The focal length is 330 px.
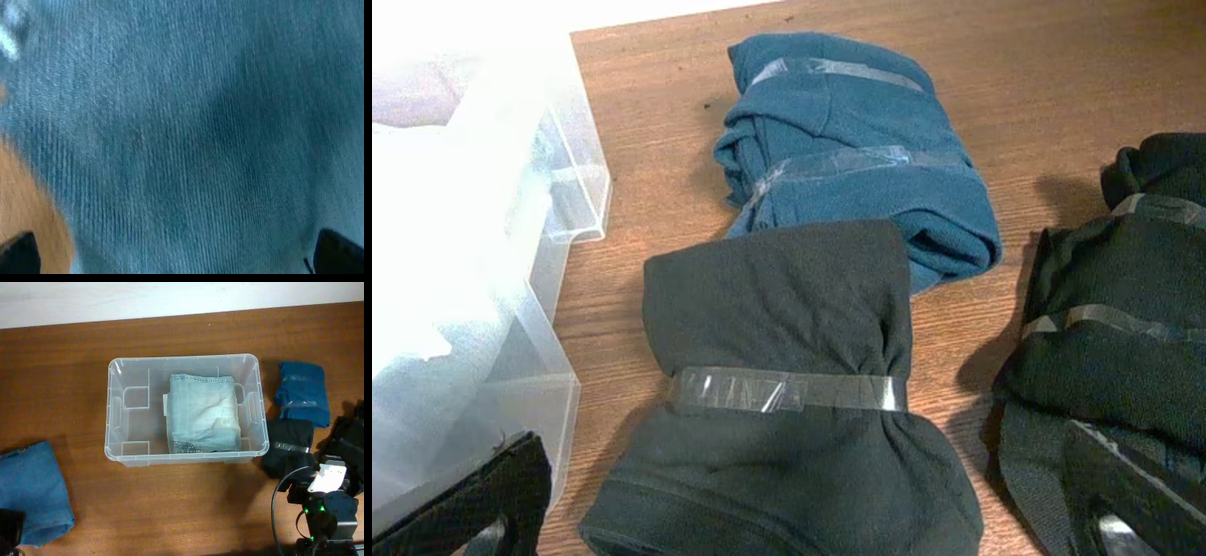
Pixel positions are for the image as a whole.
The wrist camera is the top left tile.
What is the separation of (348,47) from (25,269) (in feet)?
0.524

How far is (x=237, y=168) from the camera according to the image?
0.516 feet

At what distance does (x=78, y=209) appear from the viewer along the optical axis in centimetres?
13.9

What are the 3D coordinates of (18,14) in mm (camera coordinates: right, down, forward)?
(-56, -42, 111)

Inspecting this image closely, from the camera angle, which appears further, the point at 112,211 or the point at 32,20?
the point at 112,211

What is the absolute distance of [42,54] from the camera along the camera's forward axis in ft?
0.385

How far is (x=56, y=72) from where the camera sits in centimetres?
12.0

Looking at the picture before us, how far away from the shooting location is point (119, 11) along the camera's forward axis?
0.394ft

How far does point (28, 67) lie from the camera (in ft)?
0.385

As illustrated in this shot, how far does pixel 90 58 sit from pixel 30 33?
2.2cm

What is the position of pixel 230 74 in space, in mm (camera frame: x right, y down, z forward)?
(21, -27, 141)

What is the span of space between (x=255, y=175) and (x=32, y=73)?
0.109m

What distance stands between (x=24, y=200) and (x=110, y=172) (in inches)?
1.44

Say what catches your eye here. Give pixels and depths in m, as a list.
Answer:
- cloth (240, 101): 0.146 m

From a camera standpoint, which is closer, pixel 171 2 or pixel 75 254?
pixel 171 2

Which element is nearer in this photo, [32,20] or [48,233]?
[32,20]

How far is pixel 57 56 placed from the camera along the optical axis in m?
0.119

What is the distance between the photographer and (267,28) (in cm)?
13.9
